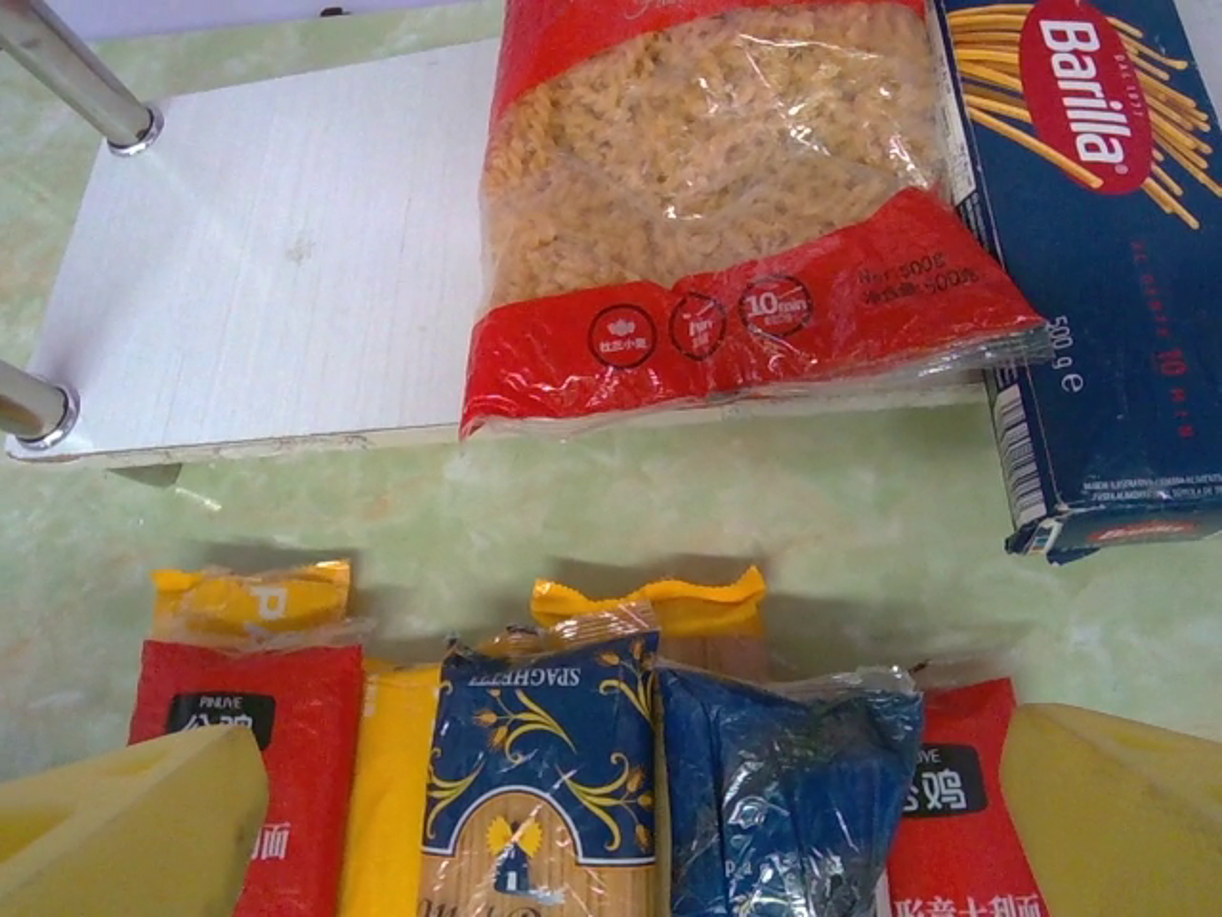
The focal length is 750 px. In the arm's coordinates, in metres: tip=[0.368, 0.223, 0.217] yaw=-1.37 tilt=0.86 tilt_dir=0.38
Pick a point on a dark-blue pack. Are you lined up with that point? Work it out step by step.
Dark-blue pack: at (787, 788)
Where the gripper would land if lowered straight down: (733, 766)
Error right in the image ≈ 0.015 m
Error up in the image ≈ -0.006 m
Image right, in the arm's axes = (cos(yaw), sin(yaw)) = (cos(-1.37), sin(-1.37)) = (0.199, -0.980)
Image up, in the arm's axes = (-sin(yaw), cos(yaw)) = (0.980, 0.199)
Move = error right × image right + error up × image up = 0.015 × (0.199, -0.980) + (-0.006) × (0.980, 0.199) = (-0.003, -0.016) m
Target = tip + move = (0.368, 0.223) + (-0.003, -0.016) = (0.365, 0.207) m
Length of the move = √((-0.003)² + (-0.016)²) = 0.016 m
Lined up (within 0.02 m)? 0.016 < 0.02, so yes
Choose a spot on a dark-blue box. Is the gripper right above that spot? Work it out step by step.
Dark-blue box: at (1079, 123)
Where the gripper would land if lowered straight down: (733, 766)
Error right in the image ≈ 0.124 m
Error up in the image ≈ 0.179 m
Image right, in the arm's axes = (cos(yaw), sin(yaw)) = (cos(-1.37), sin(-1.37)) = (0.199, -0.980)
Image up, in the arm's axes = (-sin(yaw), cos(yaw)) = (0.980, 0.199)
Move = error right × image right + error up × image up = 0.124 × (0.199, -0.980) + 0.179 × (0.980, 0.199) = (0.200, -0.086) m
Target = tip + move = (0.368, 0.223) + (0.200, -0.086) = (0.568, 0.137) m
Length of the move = √(0.200² + (-0.086)²) = 0.218 m
Lined up (within 0.02 m)? 0.218 ≥ 0.02, so no
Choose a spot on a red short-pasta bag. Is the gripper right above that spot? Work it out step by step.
Red short-pasta bag: at (718, 220)
Where the gripper would land if lowered straight down: (733, 766)
Error right in the image ≈ 0.012 m, after correcting for the viewing angle (in raw pixels, the point is left of the landing spot)
Error up in the image ≈ 0.163 m
Image right, in the arm's axes = (cos(yaw), sin(yaw)) = (cos(-1.37), sin(-1.37)) = (0.199, -0.980)
Image up, in the arm's axes = (-sin(yaw), cos(yaw)) = (0.980, 0.199)
Move = error right × image right + error up × image up = 0.012 × (0.199, -0.980) + 0.163 × (0.980, 0.199) = (0.162, 0.021) m
Target = tip + move = (0.368, 0.223) + (0.162, 0.021) = (0.530, 0.244) m
Length of the move = √(0.162² + 0.021²) = 0.163 m
Lined up (within 0.02 m)? 0.163 ≥ 0.02, so no
